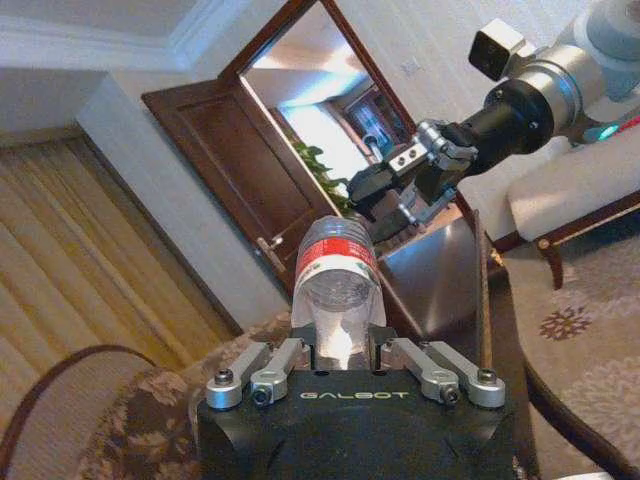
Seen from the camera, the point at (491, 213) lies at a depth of 249 cm.
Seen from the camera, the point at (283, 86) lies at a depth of 281 cm.
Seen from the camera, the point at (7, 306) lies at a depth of 200 cm.
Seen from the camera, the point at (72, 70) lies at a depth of 199 cm.
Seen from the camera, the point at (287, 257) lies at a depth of 238 cm.
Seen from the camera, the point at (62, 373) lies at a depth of 155 cm.
